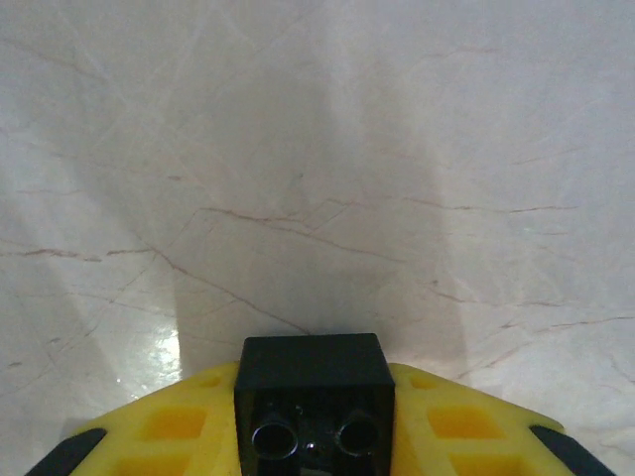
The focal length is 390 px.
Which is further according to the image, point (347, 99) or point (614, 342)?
point (614, 342)

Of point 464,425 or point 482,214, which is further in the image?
point 482,214

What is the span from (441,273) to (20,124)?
99 millimetres

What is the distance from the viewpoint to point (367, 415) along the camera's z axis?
2.93 inches

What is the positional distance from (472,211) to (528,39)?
1.53 inches

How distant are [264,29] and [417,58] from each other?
33mm

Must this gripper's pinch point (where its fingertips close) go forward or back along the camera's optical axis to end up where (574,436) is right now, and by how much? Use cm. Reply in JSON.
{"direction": "forward", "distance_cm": 2.4}

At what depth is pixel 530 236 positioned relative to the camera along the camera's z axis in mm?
97

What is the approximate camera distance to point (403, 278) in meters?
0.097

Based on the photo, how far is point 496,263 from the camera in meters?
0.098

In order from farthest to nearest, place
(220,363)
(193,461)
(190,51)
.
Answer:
(220,363) > (190,51) > (193,461)

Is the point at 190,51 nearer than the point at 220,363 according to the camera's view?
Yes

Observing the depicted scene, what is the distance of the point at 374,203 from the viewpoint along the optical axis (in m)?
0.090

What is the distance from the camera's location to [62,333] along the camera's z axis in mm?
92

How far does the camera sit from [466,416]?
6.8 centimetres

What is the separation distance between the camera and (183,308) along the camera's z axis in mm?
93

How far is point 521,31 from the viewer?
3.26 inches

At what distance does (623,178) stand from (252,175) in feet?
0.296

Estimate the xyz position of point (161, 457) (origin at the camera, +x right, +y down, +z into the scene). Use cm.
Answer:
(-2.2, 3.2, 5.7)

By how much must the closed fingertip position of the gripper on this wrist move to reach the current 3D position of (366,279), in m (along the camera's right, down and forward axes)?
(0.013, -0.025, 0.003)

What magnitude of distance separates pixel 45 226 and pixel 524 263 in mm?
114

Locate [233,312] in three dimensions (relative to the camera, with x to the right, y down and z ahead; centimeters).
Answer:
(-1.9, 1.8, 9.5)

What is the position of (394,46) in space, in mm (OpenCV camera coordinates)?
(17, -41, 81)

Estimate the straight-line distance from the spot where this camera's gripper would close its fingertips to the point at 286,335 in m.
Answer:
0.014

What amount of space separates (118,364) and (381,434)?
0.066 meters

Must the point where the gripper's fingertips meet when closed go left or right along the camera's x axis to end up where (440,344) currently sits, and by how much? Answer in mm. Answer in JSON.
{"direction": "right", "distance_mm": 33}

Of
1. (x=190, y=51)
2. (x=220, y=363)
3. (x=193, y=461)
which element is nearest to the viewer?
(x=193, y=461)
